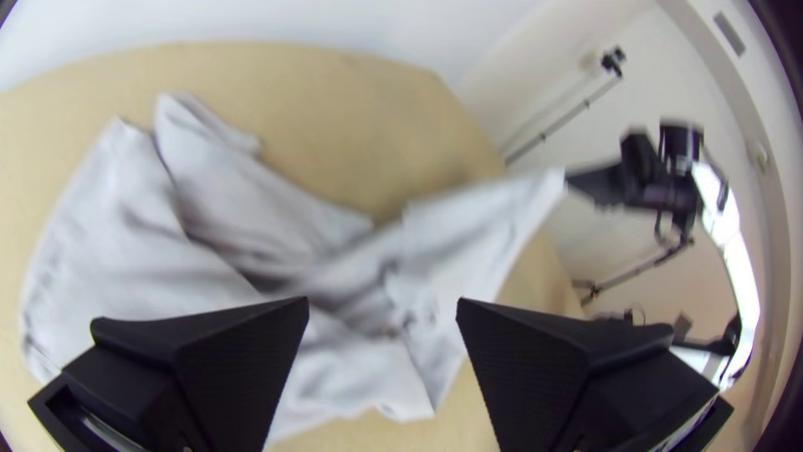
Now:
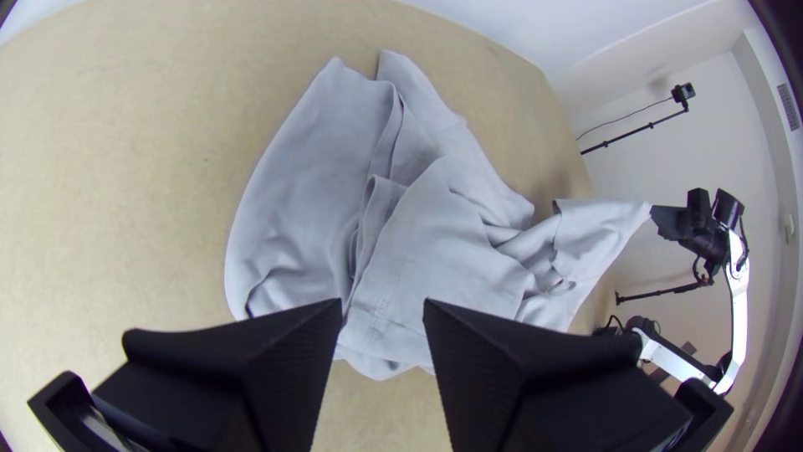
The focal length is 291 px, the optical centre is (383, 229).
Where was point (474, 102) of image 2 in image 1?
[300, 121]
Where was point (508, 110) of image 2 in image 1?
[360, 120]
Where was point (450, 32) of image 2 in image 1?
[289, 54]
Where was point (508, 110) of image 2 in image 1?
[362, 119]
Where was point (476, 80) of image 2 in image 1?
[311, 97]
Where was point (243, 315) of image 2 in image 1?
[45, 363]
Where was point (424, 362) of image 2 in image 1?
hidden
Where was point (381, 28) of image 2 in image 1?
[190, 74]
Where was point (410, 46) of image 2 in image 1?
[220, 83]
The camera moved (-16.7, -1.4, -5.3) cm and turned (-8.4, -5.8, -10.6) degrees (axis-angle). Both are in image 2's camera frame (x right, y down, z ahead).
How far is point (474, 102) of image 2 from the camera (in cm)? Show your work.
In image 1: (300, 121)
Lens distortion: too large to triangulate
Depth by eye ≈ 36.3 cm
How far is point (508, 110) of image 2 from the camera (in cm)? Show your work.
In image 1: (362, 119)
Lens distortion: too large to triangulate
Depth by eye ≈ 41.9 cm
